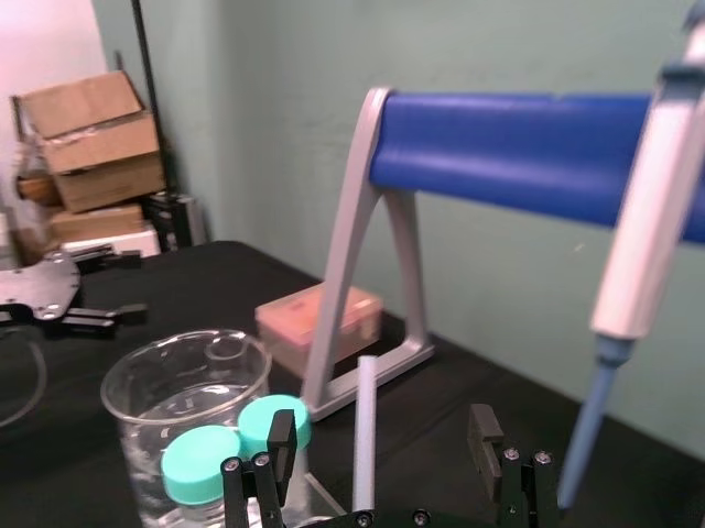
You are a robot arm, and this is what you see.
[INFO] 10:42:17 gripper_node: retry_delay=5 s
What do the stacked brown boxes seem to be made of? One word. Cardboard
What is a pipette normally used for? It is used to measure and transfer small amounts of liquid.
please estimate depth for the point near (362, 429)
Measure in m. Roughly is fine. Number only. 0.17
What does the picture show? A robot gripper's view of a black-covered table with a clear beaker, teal-capped containers, a pipette on a blue and grey stand, and a pinkish-orange lidded box, with cardboard boxes in the background.
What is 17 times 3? 17 times 3 is 51.
Not the pixel distance, the real one: how far is the spot at (510, 31) from the point near (362, 429) (m)? Roughly is fine. Number only. 0.67
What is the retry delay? 5 seconds
